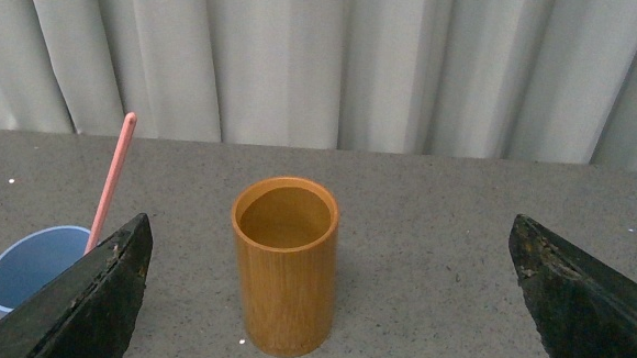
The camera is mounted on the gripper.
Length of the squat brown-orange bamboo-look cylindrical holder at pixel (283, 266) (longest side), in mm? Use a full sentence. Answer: Physically, the squat brown-orange bamboo-look cylindrical holder at pixel (283, 266) is about 152 millimeters in length.
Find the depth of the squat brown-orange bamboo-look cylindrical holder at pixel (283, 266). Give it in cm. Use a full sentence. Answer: The squat brown-orange bamboo-look cylindrical holder at pixel (283, 266) appears at a camera distance of 30.9 centimeters.
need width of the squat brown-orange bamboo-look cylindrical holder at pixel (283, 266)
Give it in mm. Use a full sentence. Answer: The span of the squat brown-orange bamboo-look cylindrical holder at pixel (283, 266) from edge to edge is 74 millimeters.
